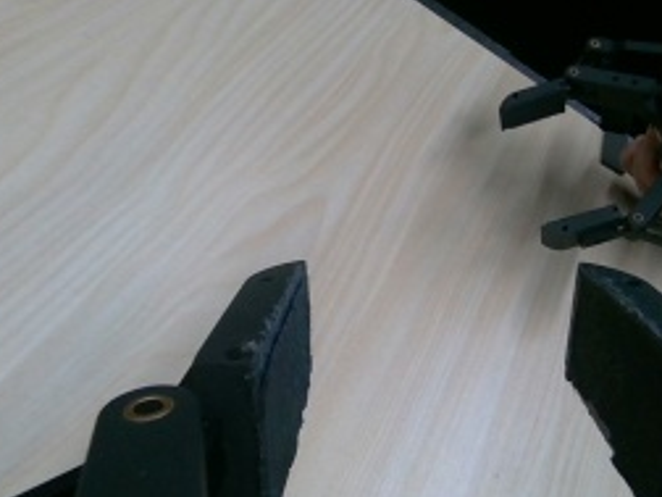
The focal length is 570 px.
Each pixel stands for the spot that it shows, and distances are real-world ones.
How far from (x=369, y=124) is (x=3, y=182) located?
0.19m

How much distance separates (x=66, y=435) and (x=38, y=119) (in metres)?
0.15

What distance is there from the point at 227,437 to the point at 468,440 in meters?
0.21

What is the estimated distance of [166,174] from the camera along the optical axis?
0.950 ft

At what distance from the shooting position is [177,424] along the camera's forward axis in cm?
6.6

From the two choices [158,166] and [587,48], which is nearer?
[158,166]

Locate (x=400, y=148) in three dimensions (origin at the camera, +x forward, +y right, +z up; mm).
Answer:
(348, 43, 61)

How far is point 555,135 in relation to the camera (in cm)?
40.2

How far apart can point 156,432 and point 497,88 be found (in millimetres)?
397

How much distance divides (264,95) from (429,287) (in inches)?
5.75

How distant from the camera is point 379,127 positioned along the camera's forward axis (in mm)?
351

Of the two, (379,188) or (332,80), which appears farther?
(332,80)

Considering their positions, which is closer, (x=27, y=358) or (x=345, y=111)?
(x=27, y=358)

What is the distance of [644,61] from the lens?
311 millimetres

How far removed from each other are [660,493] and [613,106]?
301mm

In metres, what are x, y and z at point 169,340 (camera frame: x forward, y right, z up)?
(0.246, -0.067, -0.039)

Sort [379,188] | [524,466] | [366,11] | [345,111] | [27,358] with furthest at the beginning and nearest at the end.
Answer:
1. [366,11]
2. [345,111]
3. [379,188]
4. [524,466]
5. [27,358]

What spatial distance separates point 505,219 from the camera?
34.2cm

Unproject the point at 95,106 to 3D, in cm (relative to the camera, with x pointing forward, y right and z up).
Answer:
(29.8, -11.5, 7.0)

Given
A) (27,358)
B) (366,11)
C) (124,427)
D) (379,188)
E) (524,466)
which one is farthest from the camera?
(366,11)

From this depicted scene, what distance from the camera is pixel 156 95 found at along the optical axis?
1.029 feet

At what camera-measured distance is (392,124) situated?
357mm

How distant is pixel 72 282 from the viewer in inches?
9.74
